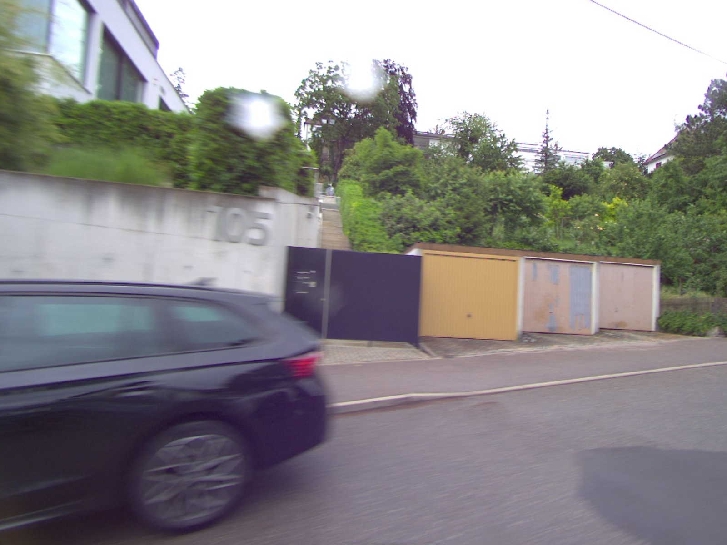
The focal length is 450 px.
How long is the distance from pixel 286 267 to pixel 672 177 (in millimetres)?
36846

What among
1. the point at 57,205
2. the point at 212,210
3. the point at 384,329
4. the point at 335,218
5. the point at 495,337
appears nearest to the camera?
the point at 57,205

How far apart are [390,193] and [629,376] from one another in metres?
16.7

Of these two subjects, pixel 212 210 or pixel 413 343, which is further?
pixel 413 343

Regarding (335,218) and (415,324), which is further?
(335,218)

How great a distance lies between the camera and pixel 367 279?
34.2 feet

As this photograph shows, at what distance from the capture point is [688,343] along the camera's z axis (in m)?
10.4

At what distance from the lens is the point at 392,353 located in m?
8.90

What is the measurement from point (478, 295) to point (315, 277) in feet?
14.4

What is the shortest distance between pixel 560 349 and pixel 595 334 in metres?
3.20

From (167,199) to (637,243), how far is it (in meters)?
21.0

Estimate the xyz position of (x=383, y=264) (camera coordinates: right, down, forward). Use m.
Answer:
(0.47, -0.19, 10.48)

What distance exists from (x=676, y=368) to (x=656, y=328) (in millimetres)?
7672

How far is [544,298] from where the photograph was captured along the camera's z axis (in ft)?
43.0

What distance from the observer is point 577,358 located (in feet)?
27.8

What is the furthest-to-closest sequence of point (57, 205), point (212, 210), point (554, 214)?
point (554, 214) → point (212, 210) → point (57, 205)

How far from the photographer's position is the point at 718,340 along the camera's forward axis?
1095 centimetres

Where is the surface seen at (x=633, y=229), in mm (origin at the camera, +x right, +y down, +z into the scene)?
(12951, -2008, 20669)

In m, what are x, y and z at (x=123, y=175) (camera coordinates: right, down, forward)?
(-3.80, -1.49, 7.38)

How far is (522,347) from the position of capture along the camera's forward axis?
31.8 ft

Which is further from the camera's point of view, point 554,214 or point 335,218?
point 554,214

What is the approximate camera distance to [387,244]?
16.7m

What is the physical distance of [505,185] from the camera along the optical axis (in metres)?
24.0
